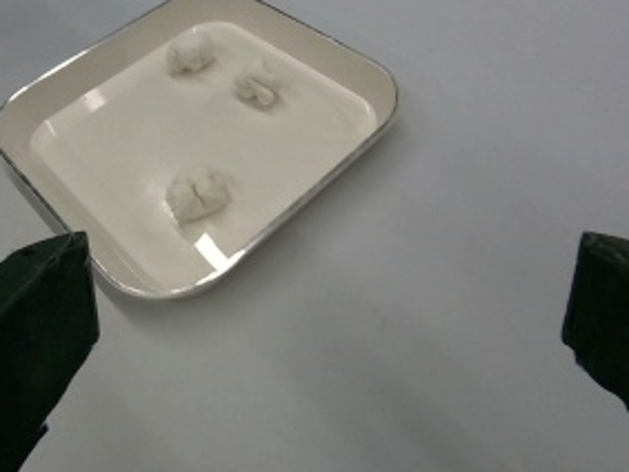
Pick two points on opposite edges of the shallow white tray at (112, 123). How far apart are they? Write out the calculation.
Physical span ≈ 14.9 cm
Opposite edges: (68, 227), (305, 25)
Span in the image = √((305 − 68)² + (227 − 25)²) = 311 px
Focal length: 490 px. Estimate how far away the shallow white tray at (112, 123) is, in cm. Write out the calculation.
Distance from the camera = focal length × physical span ÷ span in the image = 490 × 14.9 ÷ 311 = 23.5 cm
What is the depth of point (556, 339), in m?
0.164
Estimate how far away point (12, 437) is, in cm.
6.4
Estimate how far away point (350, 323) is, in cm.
17.4
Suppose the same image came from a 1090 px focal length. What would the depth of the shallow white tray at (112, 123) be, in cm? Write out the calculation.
Distance from the camera = focal length × physical span ÷ span in the image = 1090 × 14.9 ÷ 311 = 52.2 cm
